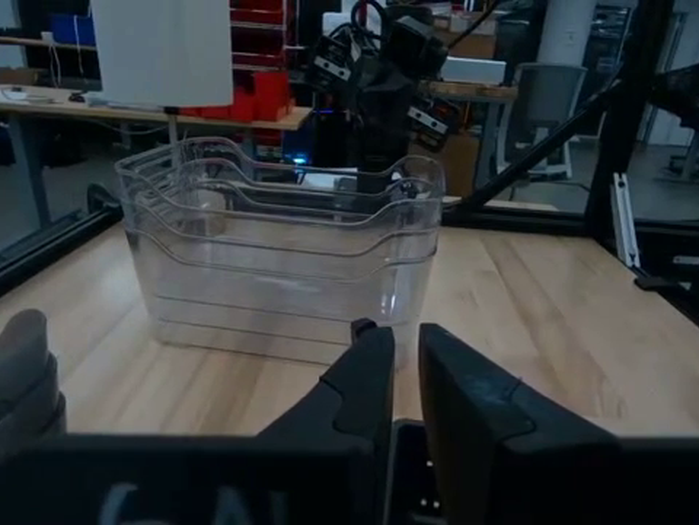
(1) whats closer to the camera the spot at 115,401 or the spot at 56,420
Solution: The spot at 56,420
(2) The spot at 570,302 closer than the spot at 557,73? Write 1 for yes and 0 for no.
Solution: 1
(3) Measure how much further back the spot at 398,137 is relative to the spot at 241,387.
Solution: 15.0 centimeters
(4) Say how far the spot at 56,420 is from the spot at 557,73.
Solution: 270.0 centimeters
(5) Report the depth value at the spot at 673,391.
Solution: 38.7 centimeters
